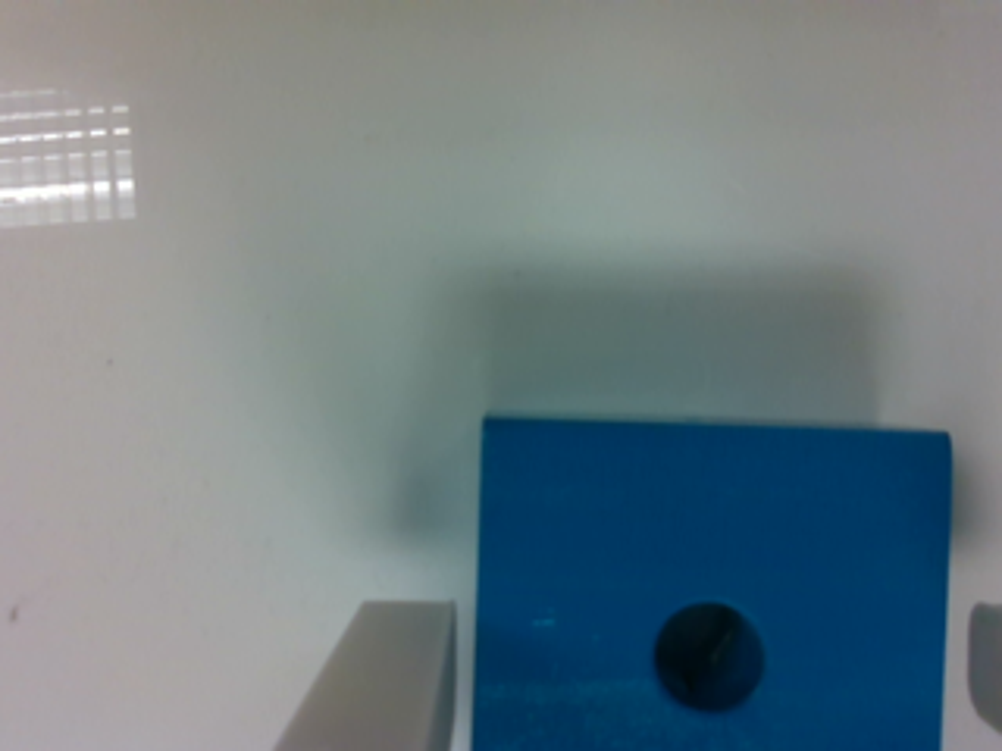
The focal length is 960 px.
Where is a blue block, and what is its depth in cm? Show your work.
Location: (618, 524)
Edges: (481, 584), (944, 597)
Span in the image = sqrt((944 - 481)**2 + (597 - 584)**2) = 463 px
True span ~ 6.9 cm
Distance from the camera = focal length * true span / span in the image = 960 * 6.9 / 463 = 14.3 cm
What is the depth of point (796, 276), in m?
0.172
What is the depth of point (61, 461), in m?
0.171
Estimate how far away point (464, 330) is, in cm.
17.1
